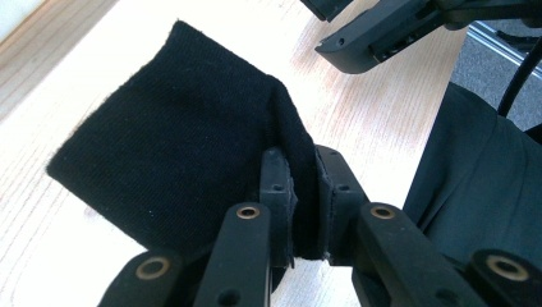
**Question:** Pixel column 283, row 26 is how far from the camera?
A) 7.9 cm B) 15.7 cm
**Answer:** B

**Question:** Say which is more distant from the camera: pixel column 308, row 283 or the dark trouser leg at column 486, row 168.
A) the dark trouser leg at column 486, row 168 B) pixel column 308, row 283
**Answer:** A

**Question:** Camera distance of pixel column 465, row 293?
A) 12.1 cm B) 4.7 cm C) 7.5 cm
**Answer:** B

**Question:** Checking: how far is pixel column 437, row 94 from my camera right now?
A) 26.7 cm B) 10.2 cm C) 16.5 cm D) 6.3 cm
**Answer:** C

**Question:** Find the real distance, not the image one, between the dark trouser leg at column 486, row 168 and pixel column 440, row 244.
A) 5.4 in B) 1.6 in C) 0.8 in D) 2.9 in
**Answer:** D

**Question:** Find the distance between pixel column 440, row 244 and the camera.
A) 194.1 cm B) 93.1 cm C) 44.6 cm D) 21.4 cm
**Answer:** D

